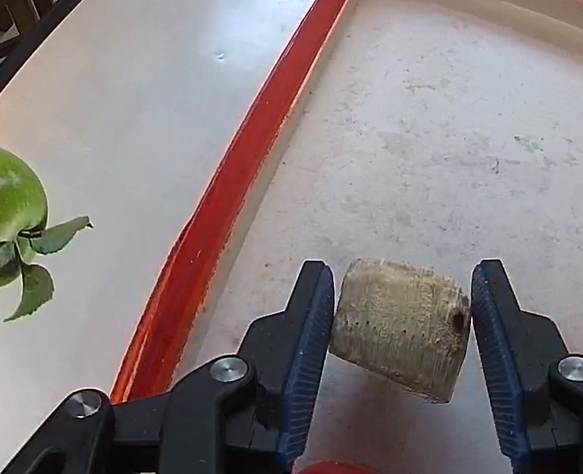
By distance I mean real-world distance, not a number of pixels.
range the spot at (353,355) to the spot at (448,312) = 2.3 cm
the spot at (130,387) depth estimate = 11.9 cm
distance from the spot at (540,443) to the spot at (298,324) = 4.8 cm
